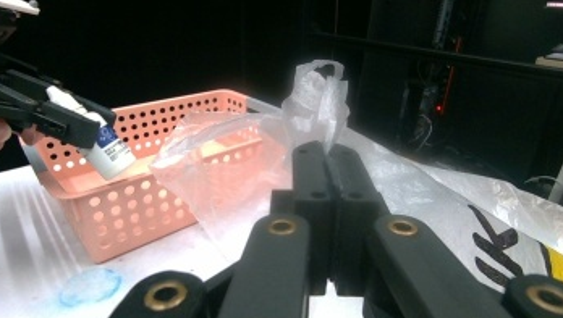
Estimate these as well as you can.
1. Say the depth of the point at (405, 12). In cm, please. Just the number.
148.2
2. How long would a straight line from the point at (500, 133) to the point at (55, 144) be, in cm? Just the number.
177.7
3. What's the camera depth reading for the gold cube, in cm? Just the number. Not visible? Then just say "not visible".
not visible
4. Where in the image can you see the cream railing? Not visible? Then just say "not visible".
not visible
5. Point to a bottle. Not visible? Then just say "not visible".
(109, 152)
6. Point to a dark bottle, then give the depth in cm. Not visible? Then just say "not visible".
not visible
